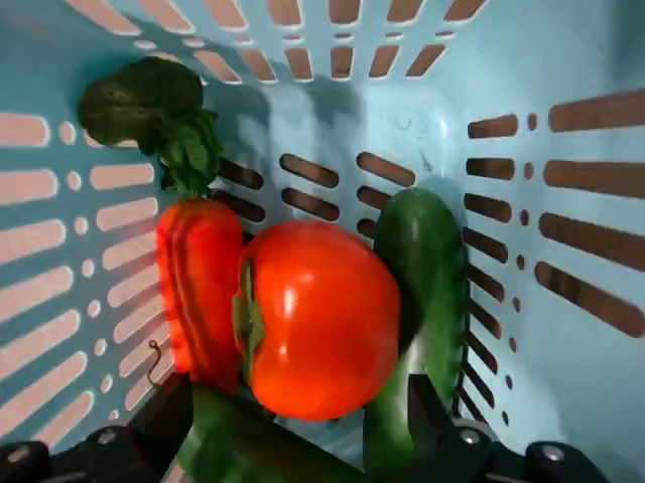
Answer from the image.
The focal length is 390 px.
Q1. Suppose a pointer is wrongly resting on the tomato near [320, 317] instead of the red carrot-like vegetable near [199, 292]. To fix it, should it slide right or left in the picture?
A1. left

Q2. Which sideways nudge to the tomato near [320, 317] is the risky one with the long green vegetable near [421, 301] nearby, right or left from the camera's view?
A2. right

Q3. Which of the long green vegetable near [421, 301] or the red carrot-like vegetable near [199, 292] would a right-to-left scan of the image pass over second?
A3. the red carrot-like vegetable

